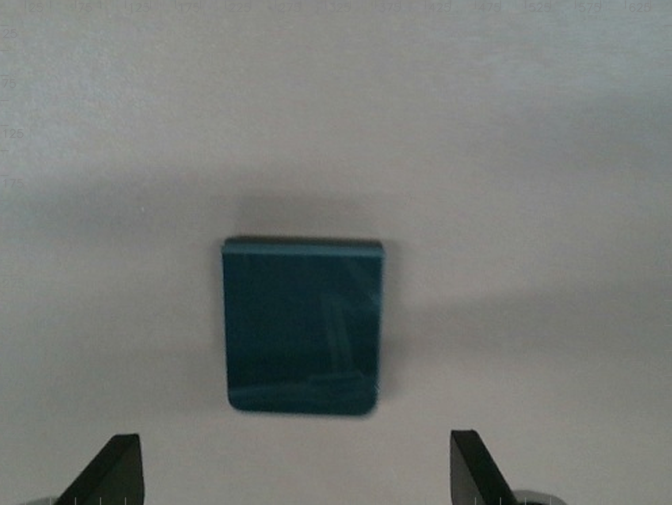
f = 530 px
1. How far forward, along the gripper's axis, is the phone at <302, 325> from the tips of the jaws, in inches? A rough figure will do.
3 inches forward.
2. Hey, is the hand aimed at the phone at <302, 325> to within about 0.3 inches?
no
